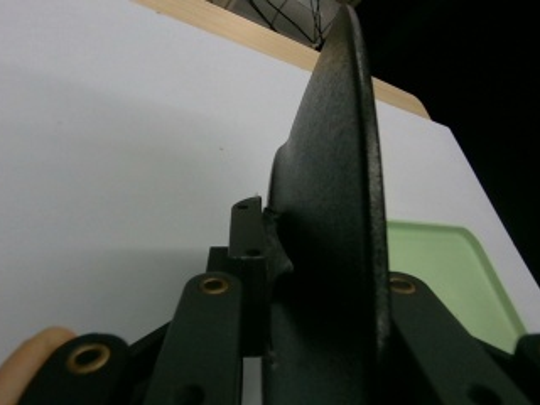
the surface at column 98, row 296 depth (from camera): 0.214 m.
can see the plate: Yes.
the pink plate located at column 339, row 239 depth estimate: Pink plate not visible.
